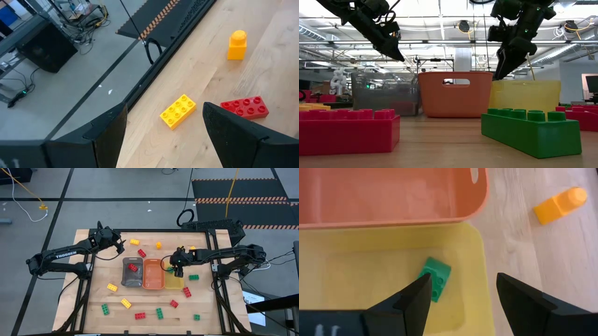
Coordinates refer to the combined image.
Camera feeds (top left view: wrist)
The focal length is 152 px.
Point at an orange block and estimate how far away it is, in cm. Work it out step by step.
Location: (237, 45)
Edge pixels: (236, 30), (236, 60)
Span in pixels = 60 − 30 = 30 px
Real span ≈ 6.1 cm
Depth = focal length × real span ÷ span in pixels = 152 × 6.1 ÷ 30 = 30.9 cm
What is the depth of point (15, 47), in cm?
168.0
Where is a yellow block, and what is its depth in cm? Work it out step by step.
Location: (177, 111)
Edge pixels: (165, 123), (191, 99)
Span in pixels = √((191 − 165)² + (123 − 99)²) = 35 px
Real span ≈ 6.5 cm
Depth = focal length × real span ÷ span in pixels = 152 × 6.5 ÷ 35 = 28.2 cm
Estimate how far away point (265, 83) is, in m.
0.277
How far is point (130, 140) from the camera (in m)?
0.294
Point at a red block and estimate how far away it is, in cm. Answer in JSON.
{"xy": [245, 107], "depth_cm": 24.6}
